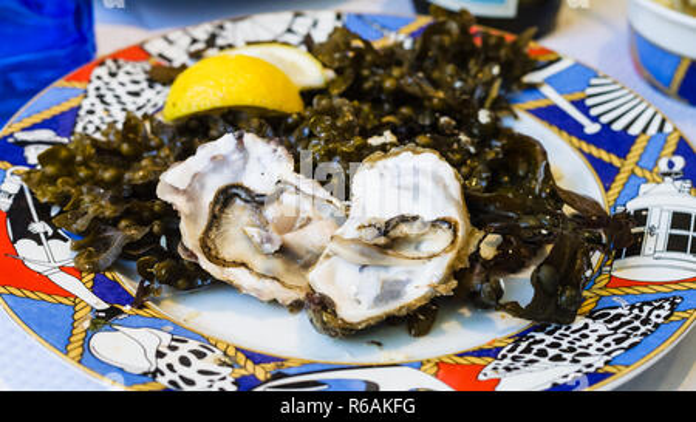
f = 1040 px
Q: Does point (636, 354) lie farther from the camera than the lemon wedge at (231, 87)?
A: no
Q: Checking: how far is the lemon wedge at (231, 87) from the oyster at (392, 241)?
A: Around 0.126 m, point to point.
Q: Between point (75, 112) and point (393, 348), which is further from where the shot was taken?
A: The farther one is point (75, 112).
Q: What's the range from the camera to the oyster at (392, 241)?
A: Depth: 0.428 m.
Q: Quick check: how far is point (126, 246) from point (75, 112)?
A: 0.128 m or so.
